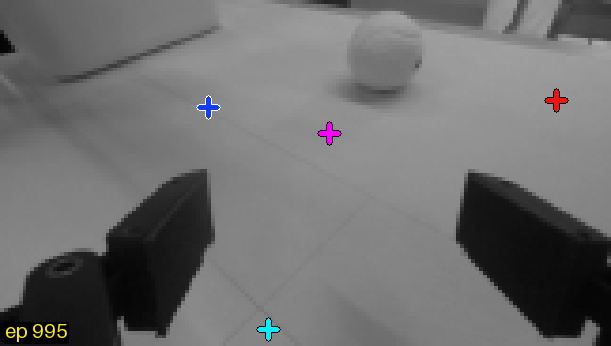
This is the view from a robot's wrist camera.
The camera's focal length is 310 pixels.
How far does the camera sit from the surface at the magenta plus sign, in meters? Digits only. 0.248
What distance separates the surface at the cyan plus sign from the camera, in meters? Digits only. 0.139
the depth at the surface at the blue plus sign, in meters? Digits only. 0.292
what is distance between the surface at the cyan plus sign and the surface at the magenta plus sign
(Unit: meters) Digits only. 0.153
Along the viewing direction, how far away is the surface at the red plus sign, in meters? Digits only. 0.262
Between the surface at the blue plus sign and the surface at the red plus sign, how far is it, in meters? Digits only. 0.304
